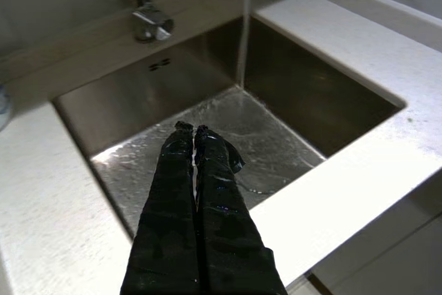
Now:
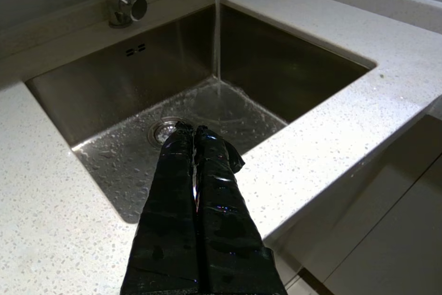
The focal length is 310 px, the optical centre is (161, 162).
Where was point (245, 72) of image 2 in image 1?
[269, 86]
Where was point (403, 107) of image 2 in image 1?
[428, 159]
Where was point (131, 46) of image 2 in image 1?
[155, 61]
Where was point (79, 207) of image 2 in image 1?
[103, 248]
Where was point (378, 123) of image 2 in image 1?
[398, 176]
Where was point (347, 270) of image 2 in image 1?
[354, 282]
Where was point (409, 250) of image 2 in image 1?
[418, 278]
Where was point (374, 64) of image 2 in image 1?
[403, 104]
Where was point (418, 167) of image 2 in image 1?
[437, 207]
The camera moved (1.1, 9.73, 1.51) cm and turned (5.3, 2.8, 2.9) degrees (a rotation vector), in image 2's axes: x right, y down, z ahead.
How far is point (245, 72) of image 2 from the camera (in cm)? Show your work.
Same point in image 1: (269, 86)
Lens distortion: small
Without the rotation = (269, 86) rotated by (-5.3, -2.8, -2.9) degrees = (247, 112)
Parallax in y = 112 − 72 = 40 px
Pixels from centre = 112 − 162 = -50 px
Depth = (focal length × move down − pixels from centre × move ahead) / parallax = (310 × 9.73 − (-50) × 1.51) / 40 = (3016.3 − (-75.5)) / 40 = 3091.8 / 40 = 77.3 cm
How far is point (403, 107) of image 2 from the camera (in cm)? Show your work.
Same point in image 1: (428, 159)
Lens distortion: small
Without the rotation = (428, 159) rotated by (-5.3, -2.8, -2.9) degrees = (403, 175)
Parallax in y = 175 − 107 = 68 px
Pixels from centre = 175 − 162 = 13 px
Depth = (focal length × move down − pixels from centre × move ahead) / parallax = (310 × 9.73 − 13 × 1.51) / 68 = (3016.3 − 19.63) / 68 = 2996.67 / 68 = 44.1 cm
